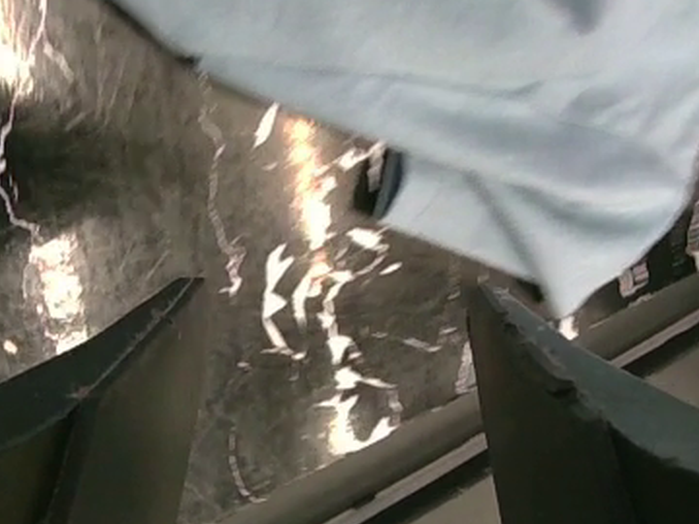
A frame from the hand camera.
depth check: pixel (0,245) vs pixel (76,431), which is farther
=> pixel (0,245)
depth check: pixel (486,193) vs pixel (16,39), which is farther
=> pixel (486,193)
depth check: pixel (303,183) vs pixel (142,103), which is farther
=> pixel (303,183)
